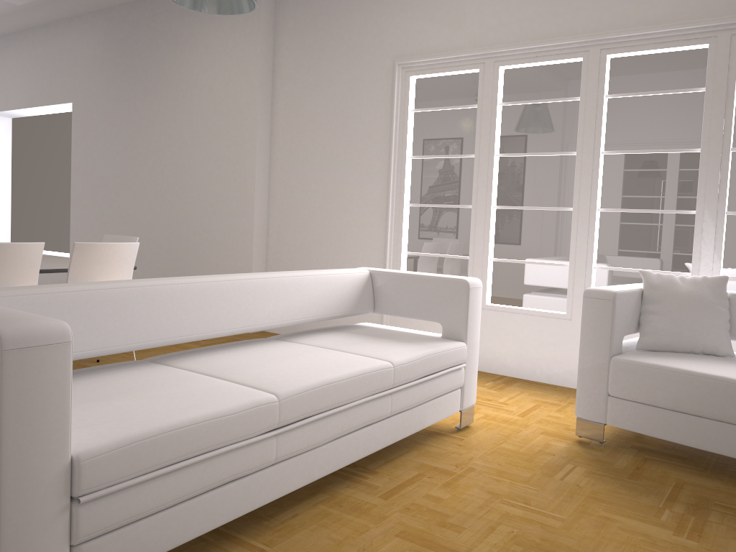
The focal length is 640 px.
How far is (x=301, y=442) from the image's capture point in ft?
7.76

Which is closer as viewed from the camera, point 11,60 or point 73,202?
point 73,202

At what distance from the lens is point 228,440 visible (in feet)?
6.74

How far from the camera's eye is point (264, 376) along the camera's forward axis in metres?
2.45

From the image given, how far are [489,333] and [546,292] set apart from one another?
549mm

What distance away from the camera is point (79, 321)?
2.28 m

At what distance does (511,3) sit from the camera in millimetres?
4820

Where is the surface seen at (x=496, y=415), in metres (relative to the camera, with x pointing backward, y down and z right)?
(-3.87, 0.93, 0.78)

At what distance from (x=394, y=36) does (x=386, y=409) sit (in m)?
3.66

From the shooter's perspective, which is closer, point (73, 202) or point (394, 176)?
point (394, 176)

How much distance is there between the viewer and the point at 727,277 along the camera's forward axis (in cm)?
353

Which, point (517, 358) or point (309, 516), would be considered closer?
point (309, 516)

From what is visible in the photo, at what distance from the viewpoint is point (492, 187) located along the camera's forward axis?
4.95 m

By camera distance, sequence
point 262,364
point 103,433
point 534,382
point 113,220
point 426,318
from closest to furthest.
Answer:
point 103,433
point 262,364
point 426,318
point 534,382
point 113,220

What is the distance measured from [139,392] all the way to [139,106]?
5.76m

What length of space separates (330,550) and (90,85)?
7.10 m

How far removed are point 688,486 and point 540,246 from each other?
222cm

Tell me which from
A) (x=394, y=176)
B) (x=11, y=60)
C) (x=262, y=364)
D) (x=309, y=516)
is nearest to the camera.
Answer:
(x=309, y=516)

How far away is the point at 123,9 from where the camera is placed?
23.9 ft

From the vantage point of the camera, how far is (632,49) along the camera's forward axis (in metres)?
4.34

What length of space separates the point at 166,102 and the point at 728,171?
5.42 meters

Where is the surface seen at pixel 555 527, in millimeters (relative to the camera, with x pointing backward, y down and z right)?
(-2446, 1015, 719)

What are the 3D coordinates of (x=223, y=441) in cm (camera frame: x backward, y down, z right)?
(-203, 57, -46)
